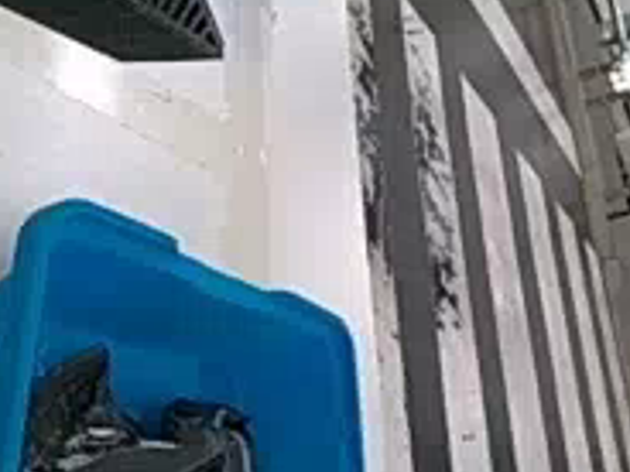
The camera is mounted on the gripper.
ok so point (446, 145) and point (313, 336), which one is further away from the camera in this shot
=> point (446, 145)
Work out how far point (618, 357) is from the camera's viewpoint. I need it in feet. Just the number.
=> 21
Range to point (474, 436)? I need it in feet. Just the number.
=> 9
